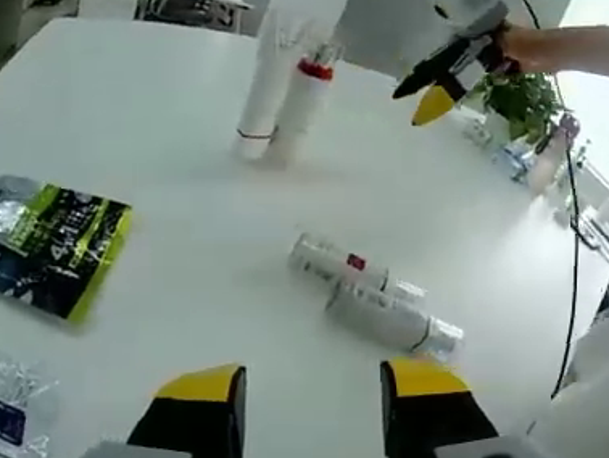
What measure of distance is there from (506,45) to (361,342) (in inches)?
13.19

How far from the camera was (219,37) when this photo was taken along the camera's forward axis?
845 mm

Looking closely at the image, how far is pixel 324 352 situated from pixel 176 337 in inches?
4.16

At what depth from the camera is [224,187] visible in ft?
1.120

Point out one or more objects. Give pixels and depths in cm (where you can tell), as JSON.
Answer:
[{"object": "red-collared bottle", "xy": [305, 95], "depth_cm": 36.4}, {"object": "clear sachet", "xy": [5, 384]}, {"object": "white table", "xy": [134, 124], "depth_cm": 36.8}]

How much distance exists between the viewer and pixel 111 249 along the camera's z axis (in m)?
0.230

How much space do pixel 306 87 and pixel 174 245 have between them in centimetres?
22.4

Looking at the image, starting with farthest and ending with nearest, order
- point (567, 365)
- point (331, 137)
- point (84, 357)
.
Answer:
point (331, 137) > point (567, 365) > point (84, 357)

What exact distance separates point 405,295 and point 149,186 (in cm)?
25.5

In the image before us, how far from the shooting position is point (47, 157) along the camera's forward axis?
0.889 feet

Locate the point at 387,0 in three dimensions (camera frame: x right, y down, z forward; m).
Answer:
(0.824, -2.249, 2.752)

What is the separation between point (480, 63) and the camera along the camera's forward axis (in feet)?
0.983

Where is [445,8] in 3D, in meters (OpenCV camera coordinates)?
(0.156, -0.240, 0.293)

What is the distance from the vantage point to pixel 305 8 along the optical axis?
2.398 metres

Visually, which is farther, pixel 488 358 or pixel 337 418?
pixel 488 358

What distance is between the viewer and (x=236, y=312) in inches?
9.37

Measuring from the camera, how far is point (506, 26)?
27.6 centimetres

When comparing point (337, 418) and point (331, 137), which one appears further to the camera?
point (331, 137)
